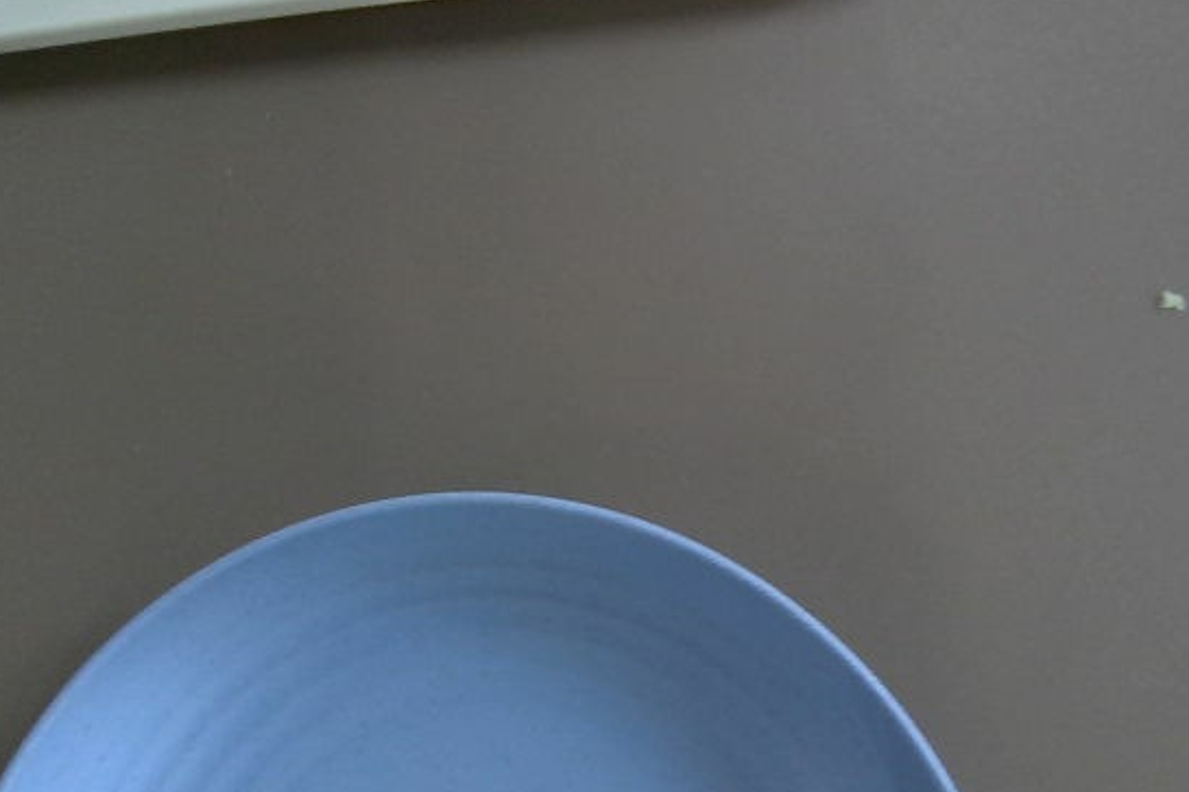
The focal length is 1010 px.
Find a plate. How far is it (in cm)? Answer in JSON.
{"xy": [433, 732], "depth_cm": 23.9}
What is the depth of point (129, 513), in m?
0.26
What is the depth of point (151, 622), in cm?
22.1
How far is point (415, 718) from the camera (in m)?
0.24
